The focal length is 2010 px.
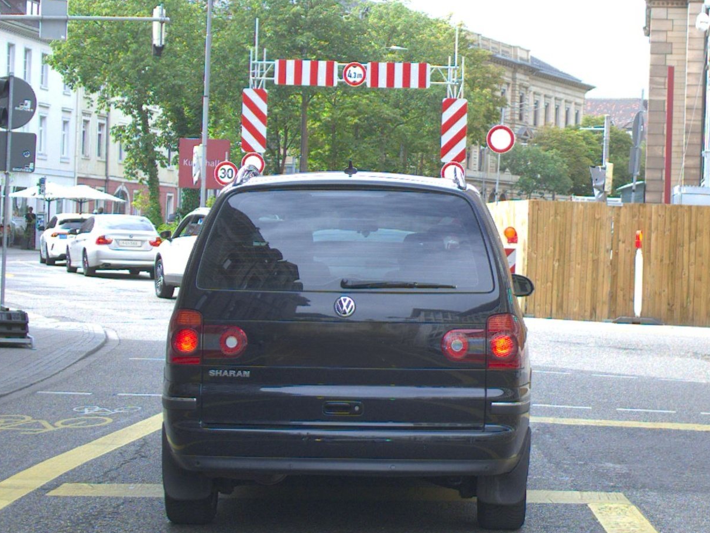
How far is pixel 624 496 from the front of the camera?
11325mm

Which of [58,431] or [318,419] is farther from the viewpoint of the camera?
[58,431]

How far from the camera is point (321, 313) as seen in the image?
8899 mm

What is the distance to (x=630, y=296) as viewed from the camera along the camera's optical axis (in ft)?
109

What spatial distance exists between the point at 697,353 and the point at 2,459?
14551 millimetres

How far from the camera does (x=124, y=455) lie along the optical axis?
41.7 ft

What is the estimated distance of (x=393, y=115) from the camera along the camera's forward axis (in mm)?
79879

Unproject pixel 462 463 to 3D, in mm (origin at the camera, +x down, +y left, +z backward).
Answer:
(861, -472, -8814)

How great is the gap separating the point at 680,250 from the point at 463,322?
976 inches

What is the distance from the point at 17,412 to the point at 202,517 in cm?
634

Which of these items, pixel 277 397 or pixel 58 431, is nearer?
pixel 277 397

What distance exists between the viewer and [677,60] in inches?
2673

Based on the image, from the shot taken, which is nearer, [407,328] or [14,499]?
[407,328]

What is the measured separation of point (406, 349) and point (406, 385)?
162mm

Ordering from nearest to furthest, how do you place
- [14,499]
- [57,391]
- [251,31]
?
[14,499], [57,391], [251,31]

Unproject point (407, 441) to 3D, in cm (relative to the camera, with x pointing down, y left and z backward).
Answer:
(77, -23, -885)

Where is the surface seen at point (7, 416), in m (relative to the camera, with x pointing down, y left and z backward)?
(1.11, 2.60, -15.07)

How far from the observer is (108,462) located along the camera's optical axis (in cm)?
1238

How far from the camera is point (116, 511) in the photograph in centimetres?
1026

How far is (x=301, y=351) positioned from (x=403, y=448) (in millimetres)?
617

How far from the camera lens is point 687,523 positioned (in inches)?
404

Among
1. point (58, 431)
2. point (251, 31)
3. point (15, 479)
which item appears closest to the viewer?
point (15, 479)

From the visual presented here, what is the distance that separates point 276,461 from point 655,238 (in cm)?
2497
